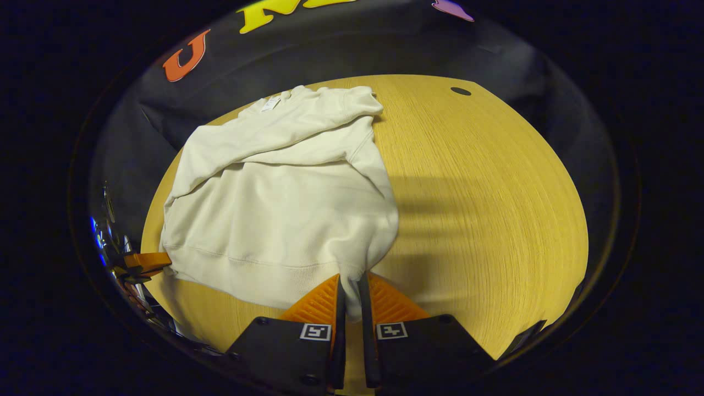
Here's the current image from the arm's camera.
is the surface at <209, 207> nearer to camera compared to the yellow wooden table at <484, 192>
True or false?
False

